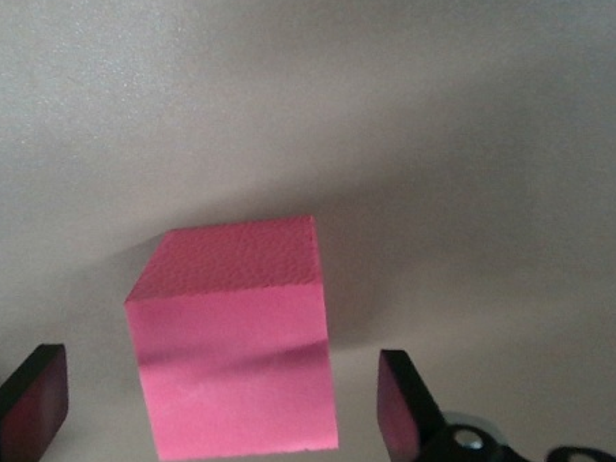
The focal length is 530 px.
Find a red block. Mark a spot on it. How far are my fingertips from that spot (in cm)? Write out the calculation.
Where the fingertips would meet: at (223, 376), depth ≈ 16.4 cm
Red block: at (232, 355), depth ≈ 16.1 cm
Ahead = object depth − fingertip depth = 16.1 − 16.4 = -0.3 cm
Right of the fingertips ≈ 0.3 cm
Down from the fingertips ≈ -0.8 cm
Straight-line distance = √(ahead² + right² + down²) = √((-0.3)² + 0.3² + (-0.8)²) = 0.9 cm
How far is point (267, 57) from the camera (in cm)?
19.5
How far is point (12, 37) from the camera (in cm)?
19.7
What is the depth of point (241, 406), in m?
0.165
